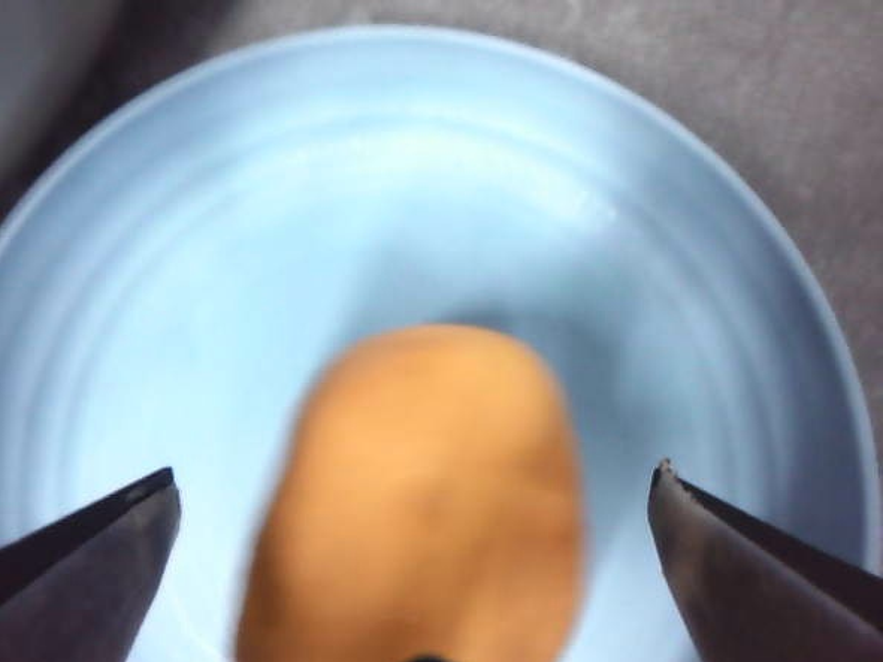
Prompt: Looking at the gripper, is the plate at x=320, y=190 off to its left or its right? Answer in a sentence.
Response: Measured against the claw, the plate at x=320, y=190 lies left.

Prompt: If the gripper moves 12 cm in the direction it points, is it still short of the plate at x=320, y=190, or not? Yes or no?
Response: no

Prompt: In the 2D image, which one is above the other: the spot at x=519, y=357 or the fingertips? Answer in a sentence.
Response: The spot at x=519, y=357 appears above the fingertips in the 2D image.

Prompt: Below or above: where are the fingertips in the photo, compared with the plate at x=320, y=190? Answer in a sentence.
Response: The fingertips appear below the plate at x=320, y=190 in the photo.

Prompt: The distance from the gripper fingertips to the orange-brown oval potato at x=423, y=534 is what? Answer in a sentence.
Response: The orange-brown oval potato at x=423, y=534 is located 2.8 cm from the end effector's fingertips.

